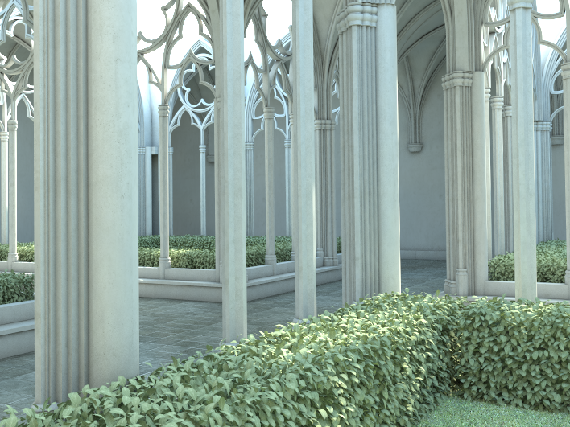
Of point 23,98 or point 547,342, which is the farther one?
point 23,98

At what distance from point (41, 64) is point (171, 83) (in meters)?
21.9

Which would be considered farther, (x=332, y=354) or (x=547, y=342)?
(x=547, y=342)

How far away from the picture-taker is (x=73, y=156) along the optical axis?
12.4ft

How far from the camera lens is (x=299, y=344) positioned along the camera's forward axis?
4868 millimetres

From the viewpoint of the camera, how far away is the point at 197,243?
924 inches

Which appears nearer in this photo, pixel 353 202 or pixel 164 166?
pixel 353 202

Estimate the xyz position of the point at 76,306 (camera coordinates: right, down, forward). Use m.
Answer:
(-1.12, 0.50, 3.80)

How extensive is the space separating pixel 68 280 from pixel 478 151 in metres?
9.41

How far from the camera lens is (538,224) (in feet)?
63.0

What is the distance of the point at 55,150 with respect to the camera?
148 inches

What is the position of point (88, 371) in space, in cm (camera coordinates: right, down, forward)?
(-106, 85, 383)

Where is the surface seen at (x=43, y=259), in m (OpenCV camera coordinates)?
(-1.28, 0.24, 3.72)

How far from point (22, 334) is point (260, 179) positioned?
19795mm

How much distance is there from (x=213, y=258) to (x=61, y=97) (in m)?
11.3

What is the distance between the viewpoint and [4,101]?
19.6 meters

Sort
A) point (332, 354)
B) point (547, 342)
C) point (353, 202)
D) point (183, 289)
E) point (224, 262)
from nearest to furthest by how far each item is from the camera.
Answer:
1. point (332, 354)
2. point (224, 262)
3. point (547, 342)
4. point (353, 202)
5. point (183, 289)

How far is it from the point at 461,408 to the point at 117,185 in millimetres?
3935

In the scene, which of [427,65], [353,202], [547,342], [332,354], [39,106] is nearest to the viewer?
[39,106]

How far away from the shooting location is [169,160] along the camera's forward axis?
25.3 metres

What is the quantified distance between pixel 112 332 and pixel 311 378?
45.1 inches

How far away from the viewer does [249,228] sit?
2378cm

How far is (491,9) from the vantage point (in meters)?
14.2
